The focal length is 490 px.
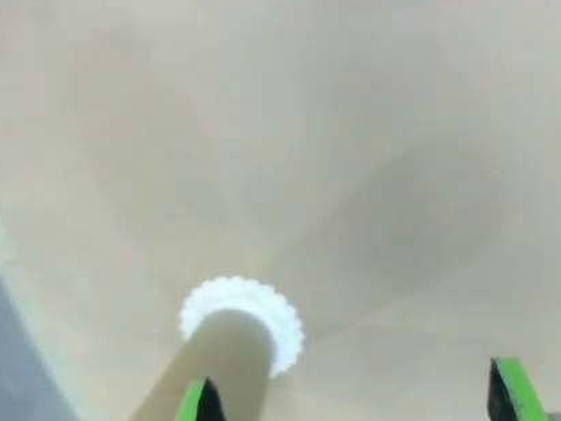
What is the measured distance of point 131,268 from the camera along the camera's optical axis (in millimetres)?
377

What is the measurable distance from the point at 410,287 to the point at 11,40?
354 millimetres

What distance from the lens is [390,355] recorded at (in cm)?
36.7

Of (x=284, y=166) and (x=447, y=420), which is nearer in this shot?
(x=284, y=166)

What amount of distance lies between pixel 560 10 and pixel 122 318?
401mm

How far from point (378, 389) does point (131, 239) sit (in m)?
0.23

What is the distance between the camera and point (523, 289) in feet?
1.08

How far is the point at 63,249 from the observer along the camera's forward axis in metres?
0.38

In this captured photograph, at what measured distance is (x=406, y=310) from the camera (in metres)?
0.35

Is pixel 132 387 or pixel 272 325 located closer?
pixel 272 325

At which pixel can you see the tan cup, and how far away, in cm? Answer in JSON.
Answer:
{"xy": [243, 382], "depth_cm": 30.3}

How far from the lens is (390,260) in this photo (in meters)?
0.34

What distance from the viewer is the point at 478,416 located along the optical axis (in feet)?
1.24

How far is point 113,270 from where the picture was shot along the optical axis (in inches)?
15.02

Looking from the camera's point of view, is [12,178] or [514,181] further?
[12,178]

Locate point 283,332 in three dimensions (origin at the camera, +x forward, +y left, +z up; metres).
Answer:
(0.373, -0.001, -0.093)

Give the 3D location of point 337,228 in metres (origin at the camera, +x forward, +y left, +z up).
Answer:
(0.336, -0.039, -0.013)

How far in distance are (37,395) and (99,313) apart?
1762 mm
